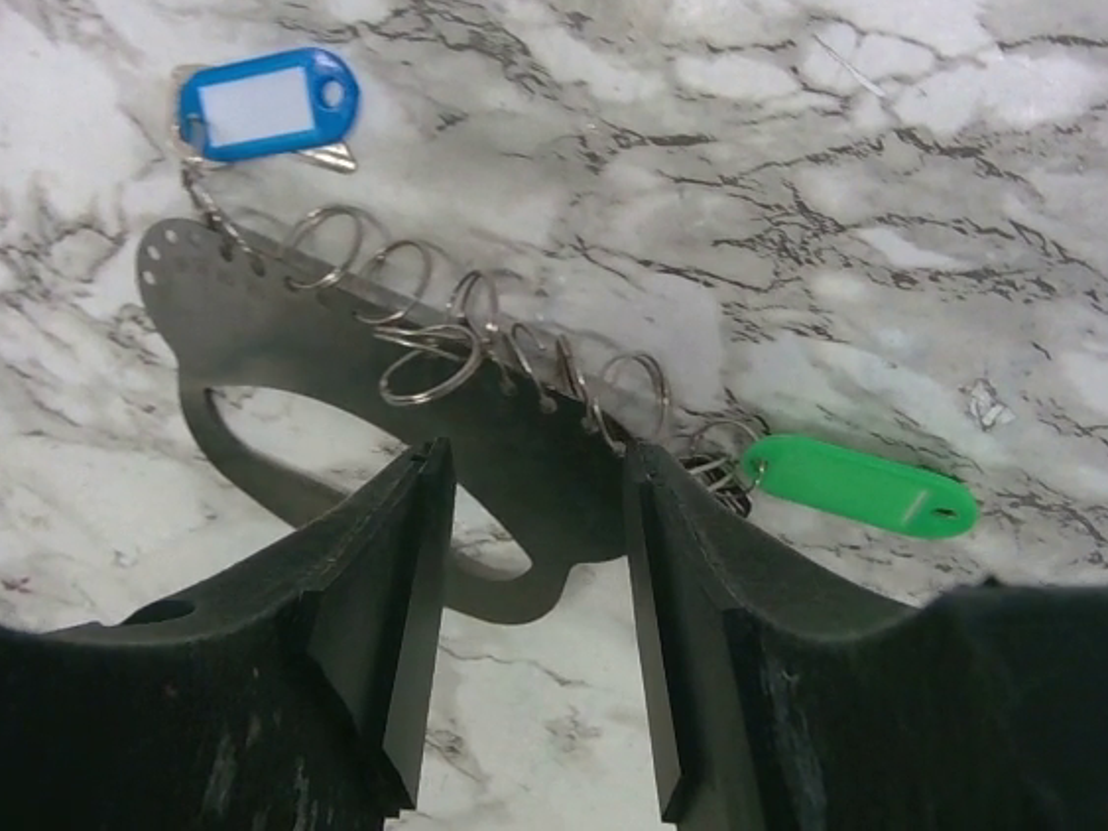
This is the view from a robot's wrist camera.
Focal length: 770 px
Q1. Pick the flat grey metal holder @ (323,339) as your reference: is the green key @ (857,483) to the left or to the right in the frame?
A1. right

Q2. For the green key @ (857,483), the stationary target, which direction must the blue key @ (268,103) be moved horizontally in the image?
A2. right

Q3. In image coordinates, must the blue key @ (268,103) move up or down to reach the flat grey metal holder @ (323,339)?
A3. down

